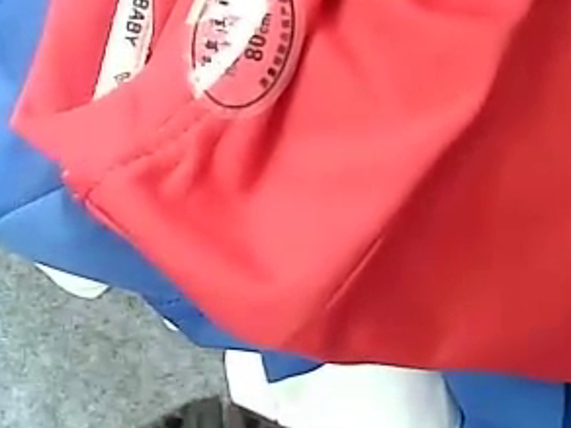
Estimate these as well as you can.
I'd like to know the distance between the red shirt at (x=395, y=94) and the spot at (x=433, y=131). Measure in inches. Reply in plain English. distance from the red shirt at (x=395, y=94) to the spot at (x=433, y=131) is roughly 0.6 inches
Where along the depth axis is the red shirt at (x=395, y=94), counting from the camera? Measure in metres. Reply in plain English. In this image, the depth of the red shirt at (x=395, y=94) is roughly 0.190 metres.
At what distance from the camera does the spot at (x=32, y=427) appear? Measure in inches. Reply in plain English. Looking through the camera, the spot at (x=32, y=427) is about 11.8 inches away.
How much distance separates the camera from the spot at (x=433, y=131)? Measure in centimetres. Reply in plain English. The spot at (x=433, y=131) appears at a camera distance of 18.0 centimetres.
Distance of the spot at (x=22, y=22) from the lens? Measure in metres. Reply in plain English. The distance between the lens and the spot at (x=22, y=22) is 0.242 metres.
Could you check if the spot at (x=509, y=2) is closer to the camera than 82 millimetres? No.
